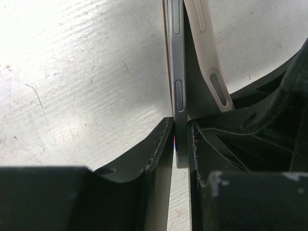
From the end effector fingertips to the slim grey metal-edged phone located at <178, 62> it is 37 millimeters.
